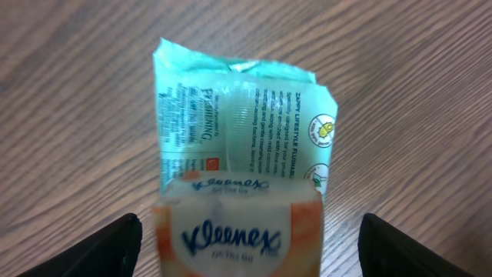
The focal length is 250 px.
Query: up or down, end-effector frame, gripper line to the pale green packet, how far
[mm]
Result: up 41
Query: How far forward is the pale green packet, measured from the fingertips along where the gripper points, in mm? Number only.
Result: 18
Query: What is the lateral distance, with direction, from the gripper tips to the pale green packet, in mm?
Result: right 1
